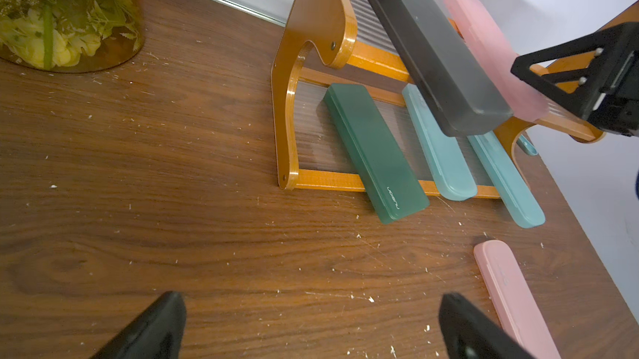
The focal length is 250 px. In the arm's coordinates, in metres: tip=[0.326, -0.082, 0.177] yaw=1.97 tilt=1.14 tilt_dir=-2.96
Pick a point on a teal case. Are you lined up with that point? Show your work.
Teal case: pixel (394, 189)
Going straight down, the gripper lands at: (239, 324)
Offset right in the image ≈ 0.152 m
Offset up in the image ≈ 0.130 m
Image right, in the arm's axes = (cos(yaw), sin(yaw)) = (cos(1.97), sin(1.97)) = (-0.389, 0.921)
Image up, in the arm's axes = (-sin(yaw), cos(yaw)) = (-0.921, -0.389)
Move = offset right · image right + offset up · image up = 0.152 · (-0.389, 0.921) + 0.130 · (-0.921, -0.389) = (-0.179, 0.089) m
New position = tip + move = (0.326, -0.082) + (-0.179, 0.089) = (0.147, 0.007) m
Distance to move = √((-0.179)² + 0.089²) = 0.200 m
Lined up (within 0.02 m)? 0.200 ≥ 0.02, so no
